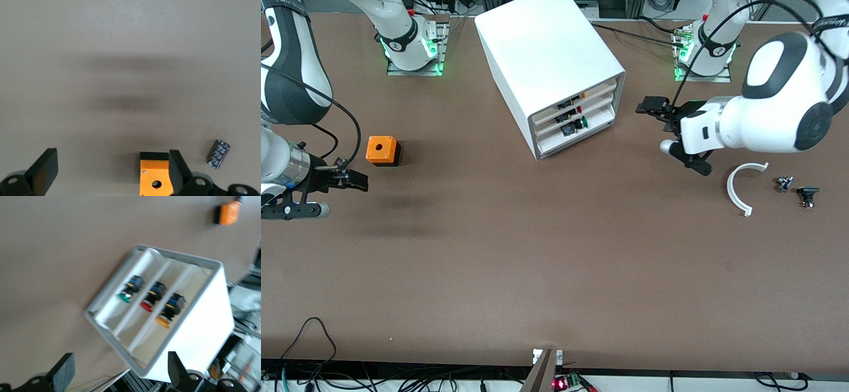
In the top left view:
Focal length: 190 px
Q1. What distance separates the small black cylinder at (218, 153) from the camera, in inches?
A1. 17.0

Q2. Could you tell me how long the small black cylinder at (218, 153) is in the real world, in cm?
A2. 6.6

